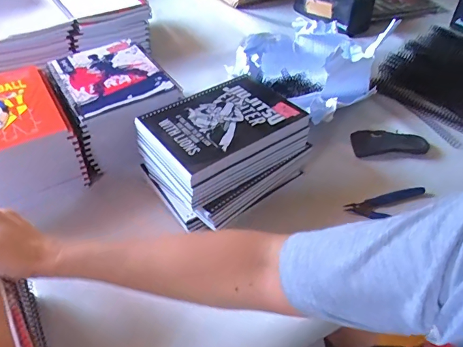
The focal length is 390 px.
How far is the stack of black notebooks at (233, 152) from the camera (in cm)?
57.5
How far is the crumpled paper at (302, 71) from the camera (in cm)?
76.2
